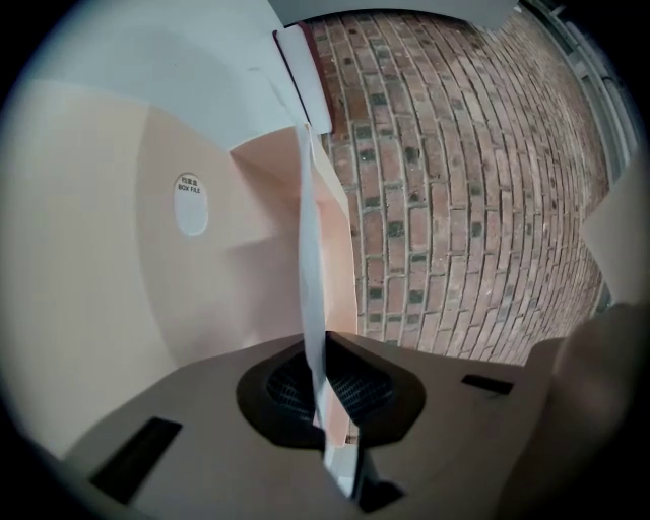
Relative to the camera, is the box file at (x=245, y=275) farther off than the surface at (x=367, y=307)? Answer yes or no.
No

Give the depth of the round white label at (x=190, y=202) relative to the camera. Answer in centimetres. A rough figure will do.
The distance between the lens and the round white label at (x=190, y=202) is 7 cm.

Nearer to camera: the surface at (x=370, y=119), or the surface at (x=373, y=350)?
The nearer to the camera, of the surface at (x=370, y=119) and the surface at (x=373, y=350), is the surface at (x=373, y=350).

At what distance from the camera does the surface at (x=356, y=219) appear, in centimetres? A rough figure will do.
From the viewpoint of this photo, the surface at (x=356, y=219) is 43 cm away.

